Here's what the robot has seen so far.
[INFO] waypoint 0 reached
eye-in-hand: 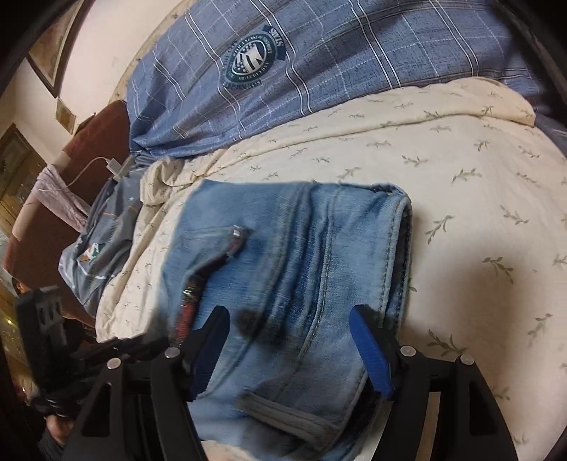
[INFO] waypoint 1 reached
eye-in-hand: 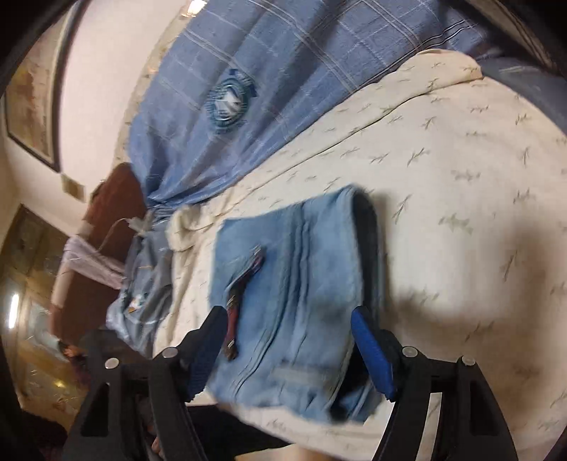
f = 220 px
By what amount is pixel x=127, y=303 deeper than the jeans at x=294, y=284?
14.5 inches
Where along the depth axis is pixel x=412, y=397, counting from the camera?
1.9 inches
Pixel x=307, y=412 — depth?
4.6 inches
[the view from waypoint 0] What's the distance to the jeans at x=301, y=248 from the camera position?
5.1 inches
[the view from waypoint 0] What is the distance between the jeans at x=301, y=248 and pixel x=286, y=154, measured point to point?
8.2 inches
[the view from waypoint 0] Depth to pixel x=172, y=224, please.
15.1 inches
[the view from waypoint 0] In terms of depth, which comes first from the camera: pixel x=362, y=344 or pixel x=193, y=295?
pixel x=362, y=344
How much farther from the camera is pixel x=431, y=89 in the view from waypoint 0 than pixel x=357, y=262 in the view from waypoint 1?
1.8 inches
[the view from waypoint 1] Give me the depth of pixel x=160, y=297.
20.6 inches
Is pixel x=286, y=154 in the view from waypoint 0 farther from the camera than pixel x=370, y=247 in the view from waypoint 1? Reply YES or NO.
YES
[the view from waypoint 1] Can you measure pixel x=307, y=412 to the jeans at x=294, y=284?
4.0 inches
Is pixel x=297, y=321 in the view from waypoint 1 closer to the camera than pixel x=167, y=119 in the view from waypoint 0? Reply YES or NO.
YES
